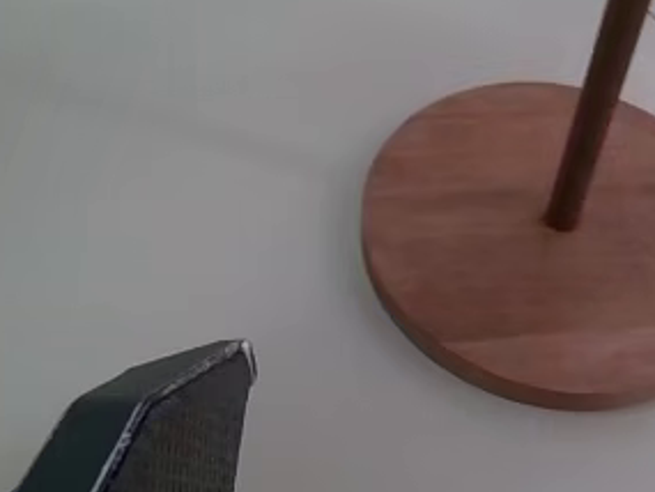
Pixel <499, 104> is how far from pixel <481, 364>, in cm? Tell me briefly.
Approximately 11.3 cm.

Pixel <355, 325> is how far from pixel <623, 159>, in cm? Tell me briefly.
Approximately 11.8 cm.

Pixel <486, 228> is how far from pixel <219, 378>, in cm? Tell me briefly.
Approximately 22.7 cm.

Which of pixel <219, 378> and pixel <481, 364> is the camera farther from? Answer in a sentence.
Pixel <481, 364> is further.

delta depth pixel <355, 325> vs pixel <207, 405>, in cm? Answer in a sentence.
That's about 21.1 cm.

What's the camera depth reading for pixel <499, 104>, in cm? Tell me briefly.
Looks like 34.1 cm.

